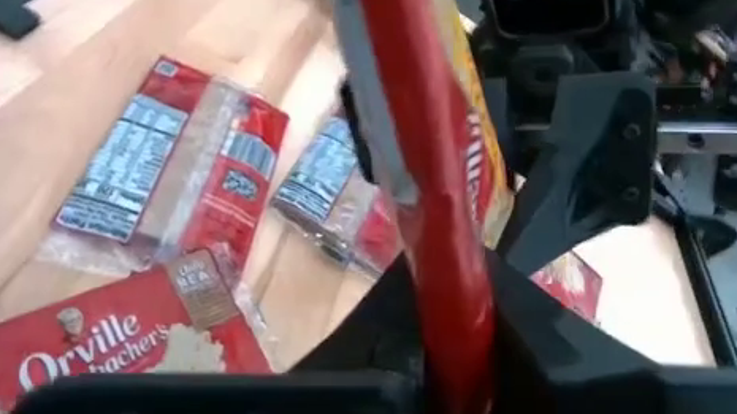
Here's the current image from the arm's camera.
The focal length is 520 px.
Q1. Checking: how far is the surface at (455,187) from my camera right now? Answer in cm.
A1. 6.4

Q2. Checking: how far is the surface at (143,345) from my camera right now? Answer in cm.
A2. 25.8

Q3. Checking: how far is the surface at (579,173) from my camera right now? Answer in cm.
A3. 16.1

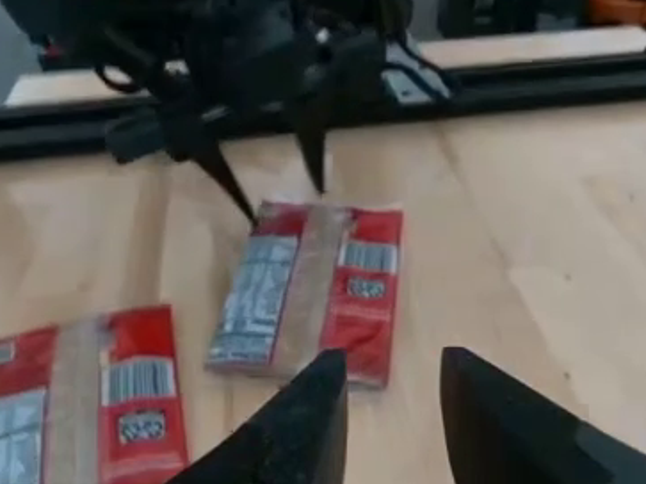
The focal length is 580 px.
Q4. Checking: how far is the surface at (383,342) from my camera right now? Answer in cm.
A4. 33.3

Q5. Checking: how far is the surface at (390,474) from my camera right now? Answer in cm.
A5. 27.7

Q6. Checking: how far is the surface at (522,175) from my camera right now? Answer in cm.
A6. 47.2

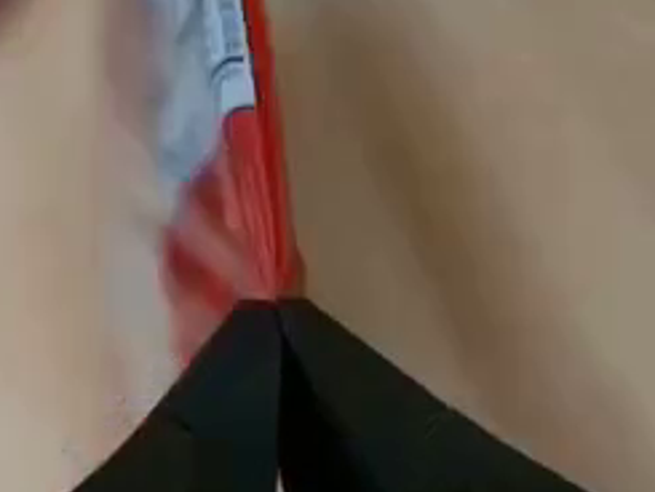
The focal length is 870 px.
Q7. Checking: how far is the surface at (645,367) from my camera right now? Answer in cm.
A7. 16.5

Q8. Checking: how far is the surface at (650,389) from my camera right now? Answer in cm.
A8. 16.4

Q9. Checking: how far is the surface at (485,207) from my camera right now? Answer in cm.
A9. 18.8

